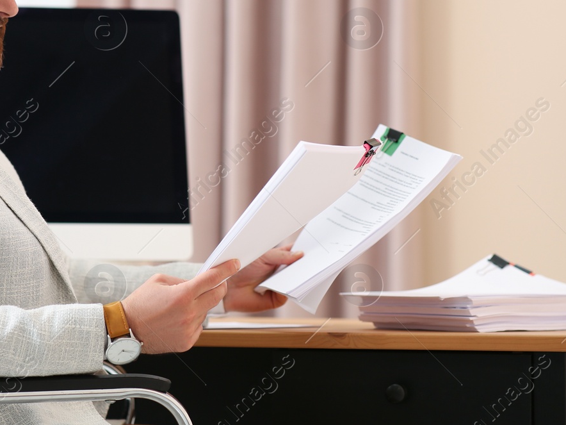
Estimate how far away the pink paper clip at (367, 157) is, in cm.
281.3
